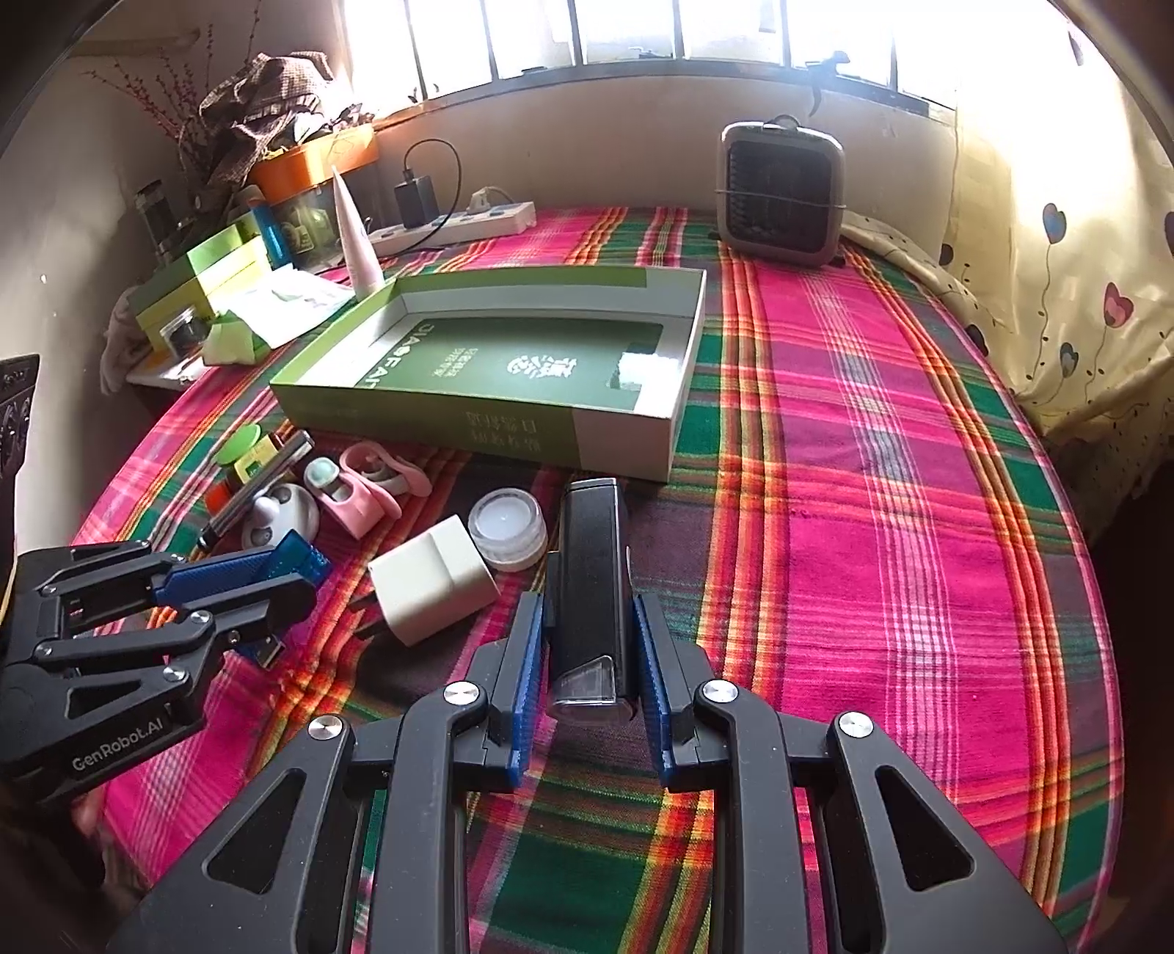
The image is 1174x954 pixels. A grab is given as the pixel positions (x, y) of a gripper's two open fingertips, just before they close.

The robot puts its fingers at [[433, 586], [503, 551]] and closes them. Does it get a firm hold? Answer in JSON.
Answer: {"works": false, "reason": "too_narrow"}

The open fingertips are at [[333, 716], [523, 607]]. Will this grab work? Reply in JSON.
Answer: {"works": false, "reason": "slips"}

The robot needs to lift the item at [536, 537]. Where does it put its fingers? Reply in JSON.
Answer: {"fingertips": [[428, 512], [518, 652]]}

